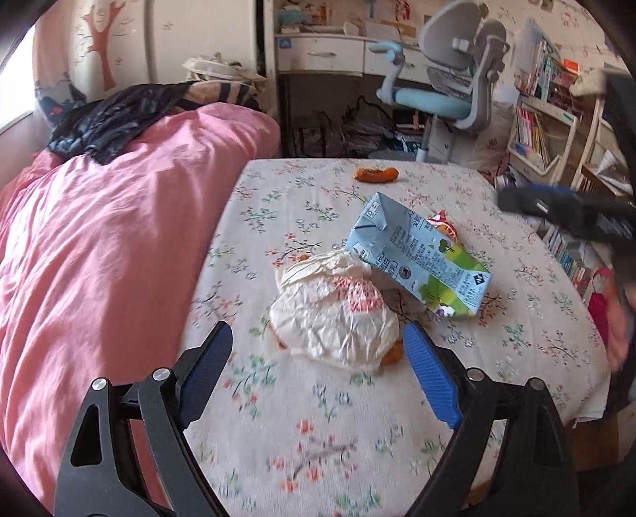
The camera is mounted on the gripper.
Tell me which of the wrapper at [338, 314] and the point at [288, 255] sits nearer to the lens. wrapper at [338, 314]
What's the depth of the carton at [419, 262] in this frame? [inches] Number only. 7.1
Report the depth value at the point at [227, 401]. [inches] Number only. 5.6
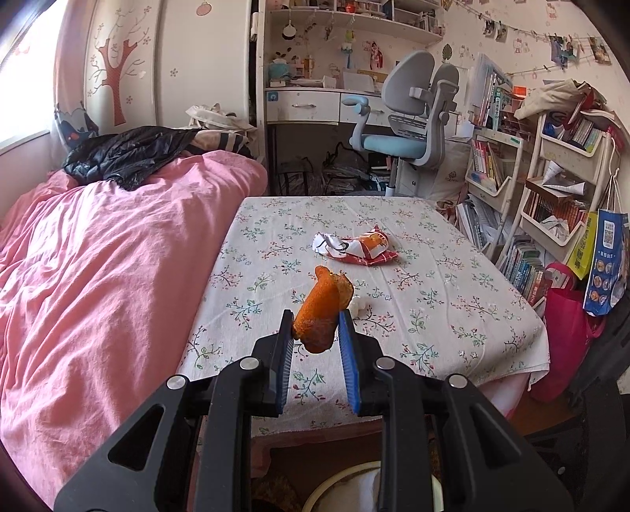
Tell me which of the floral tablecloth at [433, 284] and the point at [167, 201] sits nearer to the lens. floral tablecloth at [433, 284]
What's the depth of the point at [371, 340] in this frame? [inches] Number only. 3.8
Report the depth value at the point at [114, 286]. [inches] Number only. 9.0
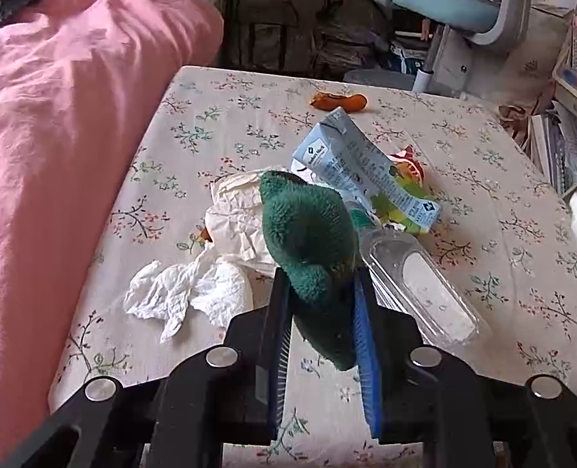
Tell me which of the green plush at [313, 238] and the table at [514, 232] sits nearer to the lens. green plush
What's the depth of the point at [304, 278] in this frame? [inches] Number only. 4.5
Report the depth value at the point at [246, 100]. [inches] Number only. 19.0
